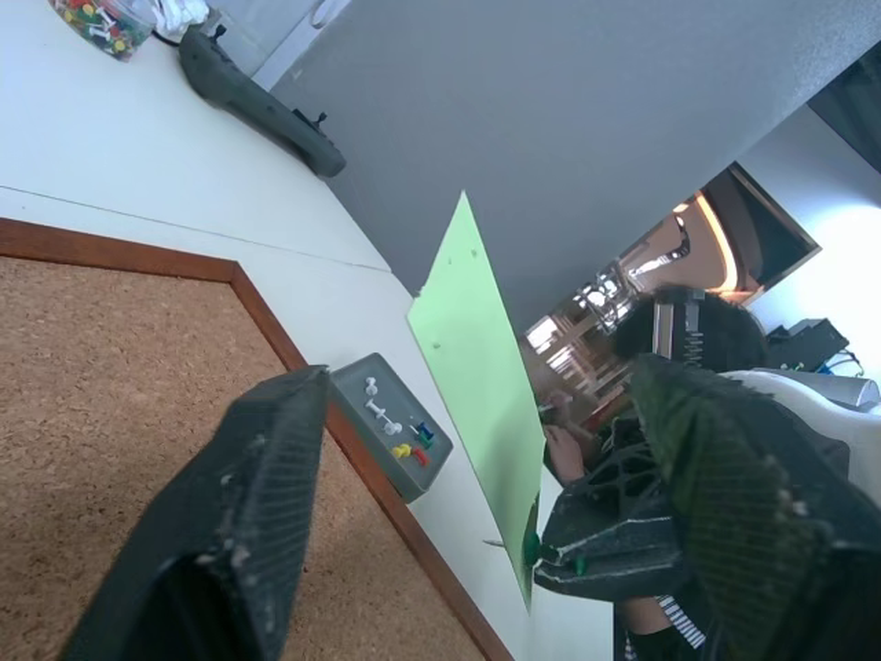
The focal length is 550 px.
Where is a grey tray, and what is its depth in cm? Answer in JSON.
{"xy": [410, 478], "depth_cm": 32.4}
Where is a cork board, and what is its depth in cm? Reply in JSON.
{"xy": [124, 365], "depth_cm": 19.6}
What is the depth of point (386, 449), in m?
0.322
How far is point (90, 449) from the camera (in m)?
0.162
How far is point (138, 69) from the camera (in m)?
0.451
